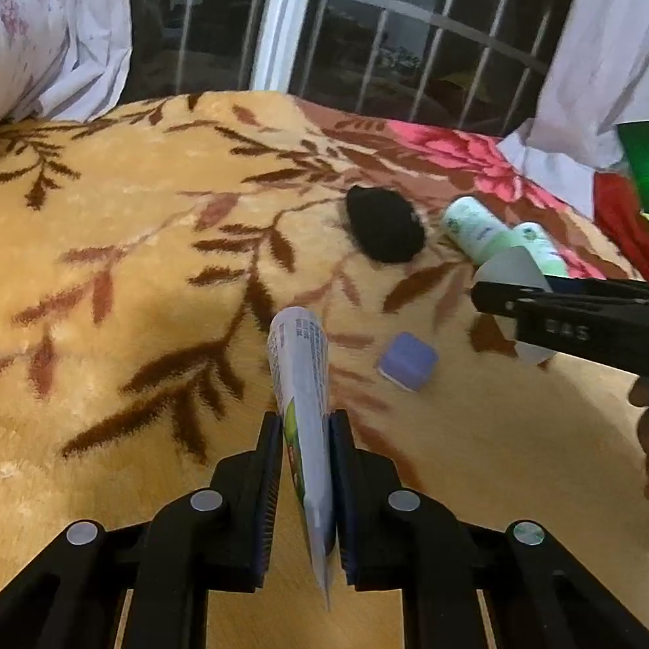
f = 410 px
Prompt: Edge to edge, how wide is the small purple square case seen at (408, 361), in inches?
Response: It measures about 1.2 in.

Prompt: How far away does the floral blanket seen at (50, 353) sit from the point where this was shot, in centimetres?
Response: Approximately 18.7 cm.

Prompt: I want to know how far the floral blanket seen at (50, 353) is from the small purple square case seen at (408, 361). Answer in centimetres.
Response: approx 20.4 cm

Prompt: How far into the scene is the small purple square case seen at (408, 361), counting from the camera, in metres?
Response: It's 0.233 m away.

